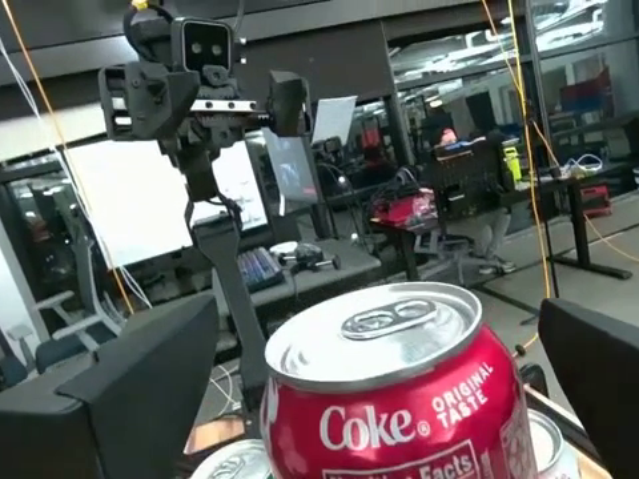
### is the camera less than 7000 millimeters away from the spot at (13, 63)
Yes.

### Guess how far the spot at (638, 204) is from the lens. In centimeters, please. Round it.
Depth: 407 centimeters.

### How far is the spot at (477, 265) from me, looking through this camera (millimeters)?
3422 millimeters from the camera.

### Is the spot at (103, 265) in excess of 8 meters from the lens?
No.

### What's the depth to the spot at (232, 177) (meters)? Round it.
3.23 meters from the camera.

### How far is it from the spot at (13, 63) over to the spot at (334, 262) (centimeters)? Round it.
My estimate is 308 centimeters.

